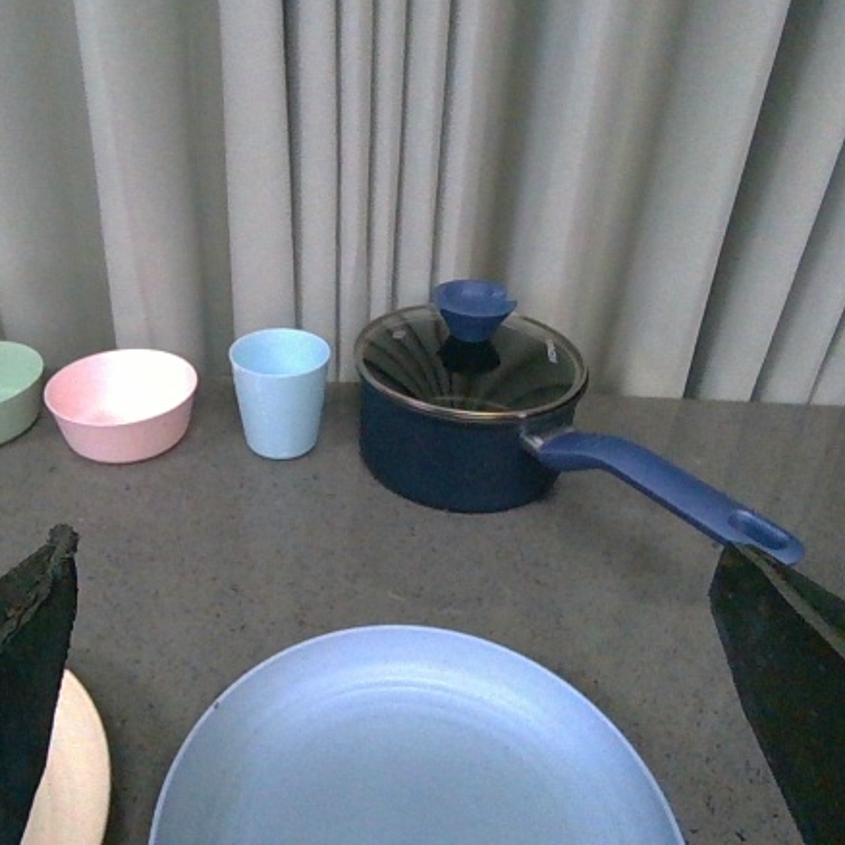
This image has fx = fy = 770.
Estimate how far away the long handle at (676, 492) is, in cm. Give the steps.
Real size: about 16.5 cm
Opposite edges: (544, 434), (803, 548)
Apparent size = sqrt((803 - 544)^2 + (548 - 434)^2) = 283 px
Depth = focal length * real size / apparent size = 770 * 16.5 / 283 = 44.9 cm
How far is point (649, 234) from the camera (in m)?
0.635
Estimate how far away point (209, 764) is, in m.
0.349
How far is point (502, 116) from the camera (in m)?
0.597
